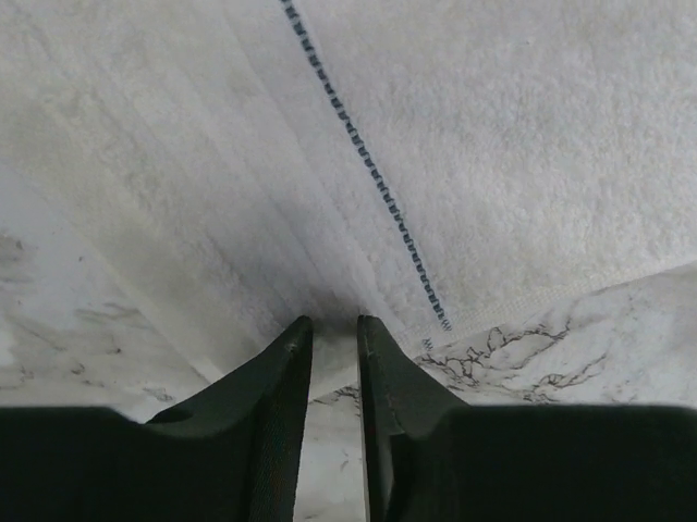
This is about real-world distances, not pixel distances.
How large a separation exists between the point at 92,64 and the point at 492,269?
126 millimetres

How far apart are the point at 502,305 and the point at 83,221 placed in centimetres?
13.2

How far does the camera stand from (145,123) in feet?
0.393

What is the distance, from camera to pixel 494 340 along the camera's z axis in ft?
0.553

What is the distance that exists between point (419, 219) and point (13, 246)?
11.4 cm

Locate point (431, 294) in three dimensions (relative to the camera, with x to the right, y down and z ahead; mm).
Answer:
(28, 11, 155)

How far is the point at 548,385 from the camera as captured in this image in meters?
0.183

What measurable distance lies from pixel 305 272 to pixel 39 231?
7.3 centimetres

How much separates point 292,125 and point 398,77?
0.030 metres

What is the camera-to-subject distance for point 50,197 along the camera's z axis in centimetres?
12.5

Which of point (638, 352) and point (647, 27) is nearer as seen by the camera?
point (647, 27)

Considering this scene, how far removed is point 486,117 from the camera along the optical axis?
0.131 metres

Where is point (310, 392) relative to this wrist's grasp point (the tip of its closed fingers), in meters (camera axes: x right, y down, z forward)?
(-0.009, 0.026, 0.018)

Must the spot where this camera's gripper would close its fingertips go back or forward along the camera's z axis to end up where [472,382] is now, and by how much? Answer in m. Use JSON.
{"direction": "forward", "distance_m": 0.027}

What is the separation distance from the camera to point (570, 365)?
0.180 metres

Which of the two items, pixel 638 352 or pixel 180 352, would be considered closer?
pixel 180 352

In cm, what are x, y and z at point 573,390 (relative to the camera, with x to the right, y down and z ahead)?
(9.1, 5.2, 18.7)

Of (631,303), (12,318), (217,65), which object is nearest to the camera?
(217,65)

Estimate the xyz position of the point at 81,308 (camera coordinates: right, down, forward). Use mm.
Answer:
(-79, 14, 140)

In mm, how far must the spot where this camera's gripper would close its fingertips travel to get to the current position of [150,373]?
62

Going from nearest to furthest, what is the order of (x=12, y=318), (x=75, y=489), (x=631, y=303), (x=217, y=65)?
(x=75, y=489) → (x=217, y=65) → (x=12, y=318) → (x=631, y=303)

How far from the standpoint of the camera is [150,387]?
0.157m

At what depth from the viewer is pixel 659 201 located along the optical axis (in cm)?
15.1

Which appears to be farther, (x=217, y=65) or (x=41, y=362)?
(x=41, y=362)

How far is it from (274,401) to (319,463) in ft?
0.389

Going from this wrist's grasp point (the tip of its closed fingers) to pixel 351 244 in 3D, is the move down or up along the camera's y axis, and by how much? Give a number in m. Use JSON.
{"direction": "up", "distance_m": 0.025}

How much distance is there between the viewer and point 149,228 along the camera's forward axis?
13.2 centimetres
